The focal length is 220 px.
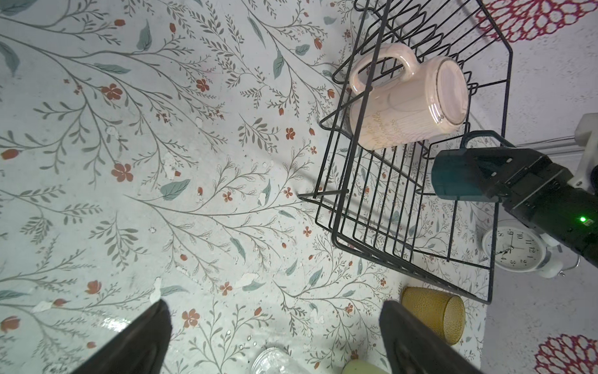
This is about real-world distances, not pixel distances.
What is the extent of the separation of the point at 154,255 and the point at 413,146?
0.489 m

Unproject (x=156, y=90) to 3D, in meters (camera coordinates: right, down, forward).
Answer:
(-0.155, -0.098, 0.226)

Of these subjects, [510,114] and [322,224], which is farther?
[510,114]

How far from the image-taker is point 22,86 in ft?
0.552

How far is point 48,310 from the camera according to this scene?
172 millimetres

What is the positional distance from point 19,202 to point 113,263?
0.088m

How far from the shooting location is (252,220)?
28.0cm

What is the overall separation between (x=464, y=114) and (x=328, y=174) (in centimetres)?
17.9

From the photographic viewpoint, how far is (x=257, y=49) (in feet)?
0.967

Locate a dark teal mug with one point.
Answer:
(453, 180)

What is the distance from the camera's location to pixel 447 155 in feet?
1.275

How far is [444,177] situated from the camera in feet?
1.260

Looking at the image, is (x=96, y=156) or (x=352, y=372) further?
(x=352, y=372)

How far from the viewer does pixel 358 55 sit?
40.2 centimetres

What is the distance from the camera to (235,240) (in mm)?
267

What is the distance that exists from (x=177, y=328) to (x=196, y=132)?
0.674 ft

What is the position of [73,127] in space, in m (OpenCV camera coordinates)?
(-0.211, -0.052, 0.186)

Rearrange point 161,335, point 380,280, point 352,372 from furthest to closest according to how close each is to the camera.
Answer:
1. point 380,280
2. point 352,372
3. point 161,335
